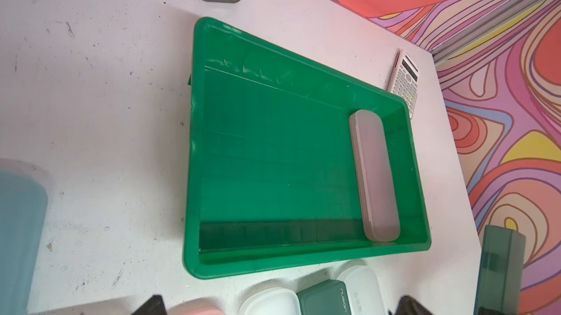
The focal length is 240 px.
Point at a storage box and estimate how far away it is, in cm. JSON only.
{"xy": [306, 260], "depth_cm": 25.3}
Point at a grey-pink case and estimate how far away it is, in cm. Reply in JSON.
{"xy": [374, 176], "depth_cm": 39.7}
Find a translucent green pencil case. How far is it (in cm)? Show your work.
Location: (497, 278)
Edge pixels: (475, 297), (518, 302)
Size in the image = √((518 - 475)² + (302 - 297)²) = 43 px
Physical size ≈ 5.1 cm
Distance = focal length · physical size / size in the image = 240 · 5.1 / 43 = 28.5 cm
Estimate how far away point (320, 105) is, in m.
0.397
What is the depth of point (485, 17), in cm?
62.2
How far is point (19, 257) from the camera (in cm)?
17.9
